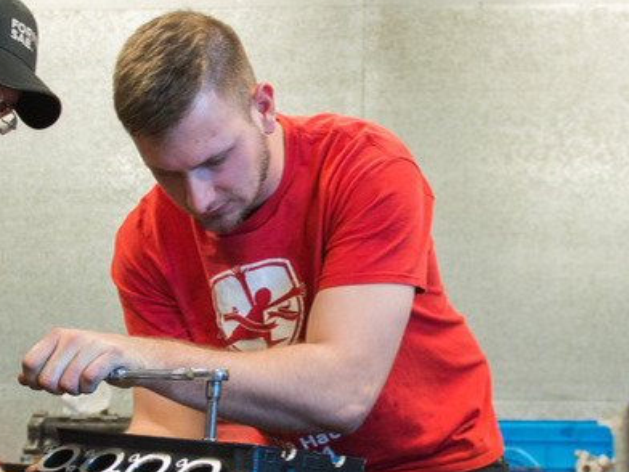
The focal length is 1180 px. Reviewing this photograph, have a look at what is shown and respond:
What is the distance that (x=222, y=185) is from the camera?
172 centimetres

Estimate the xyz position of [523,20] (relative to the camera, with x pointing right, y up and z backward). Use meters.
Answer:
(0.64, 0.65, -3.62)

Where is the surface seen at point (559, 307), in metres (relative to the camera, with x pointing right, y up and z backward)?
(0.73, -0.21, -3.47)

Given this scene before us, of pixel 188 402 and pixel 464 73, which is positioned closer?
pixel 188 402

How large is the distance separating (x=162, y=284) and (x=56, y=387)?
0.69 meters

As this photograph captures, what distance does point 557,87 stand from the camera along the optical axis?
358 centimetres

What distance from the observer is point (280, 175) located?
1.84 m

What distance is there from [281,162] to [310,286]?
197 millimetres

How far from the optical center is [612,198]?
11.5 feet

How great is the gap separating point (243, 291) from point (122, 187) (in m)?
1.86

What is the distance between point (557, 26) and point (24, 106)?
2.14 meters

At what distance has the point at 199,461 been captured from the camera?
119cm

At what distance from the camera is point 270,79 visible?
11.9 feet

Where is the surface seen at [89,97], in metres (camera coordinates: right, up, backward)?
(-0.70, 0.43, -3.70)

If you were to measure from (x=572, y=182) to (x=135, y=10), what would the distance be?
1449 millimetres

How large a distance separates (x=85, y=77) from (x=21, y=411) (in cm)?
105

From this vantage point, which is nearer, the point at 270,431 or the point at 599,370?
the point at 270,431

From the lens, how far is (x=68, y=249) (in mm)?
3631

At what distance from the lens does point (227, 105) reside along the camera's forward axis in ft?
5.52

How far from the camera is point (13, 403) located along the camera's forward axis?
140 inches

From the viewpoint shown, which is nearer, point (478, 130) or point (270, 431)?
point (270, 431)
